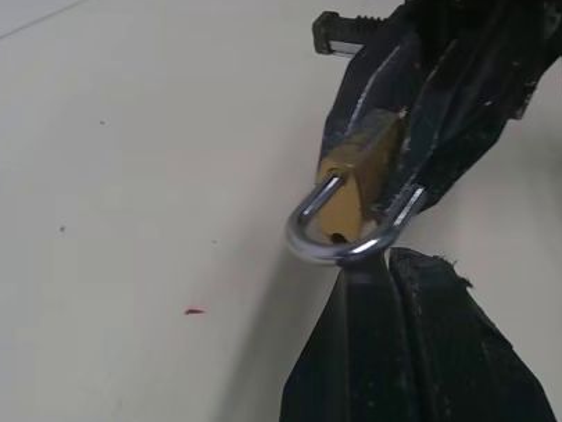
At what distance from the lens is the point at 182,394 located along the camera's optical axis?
182mm

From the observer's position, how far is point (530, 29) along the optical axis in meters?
0.134

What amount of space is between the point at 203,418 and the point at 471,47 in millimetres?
135

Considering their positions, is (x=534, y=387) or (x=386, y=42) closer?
(x=534, y=387)

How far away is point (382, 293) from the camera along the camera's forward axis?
0.077m

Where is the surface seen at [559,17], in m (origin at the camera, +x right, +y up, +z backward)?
(0.073, 0.051, -0.136)

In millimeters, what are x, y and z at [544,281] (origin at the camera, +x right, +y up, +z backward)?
(116, -31, -230)

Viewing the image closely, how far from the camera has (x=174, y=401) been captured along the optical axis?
0.589ft

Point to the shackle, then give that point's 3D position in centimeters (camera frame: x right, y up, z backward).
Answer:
[312, 226], at (0.6, -0.3, -9.8)

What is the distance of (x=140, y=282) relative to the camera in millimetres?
217

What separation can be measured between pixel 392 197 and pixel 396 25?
5.4 cm

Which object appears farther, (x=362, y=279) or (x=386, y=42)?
(x=386, y=42)

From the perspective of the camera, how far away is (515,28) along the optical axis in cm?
13.1

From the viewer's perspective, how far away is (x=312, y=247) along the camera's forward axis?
0.089 m

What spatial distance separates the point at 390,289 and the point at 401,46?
0.073 metres

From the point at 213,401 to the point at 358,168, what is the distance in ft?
0.373

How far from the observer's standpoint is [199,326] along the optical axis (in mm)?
203

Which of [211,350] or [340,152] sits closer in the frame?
[340,152]
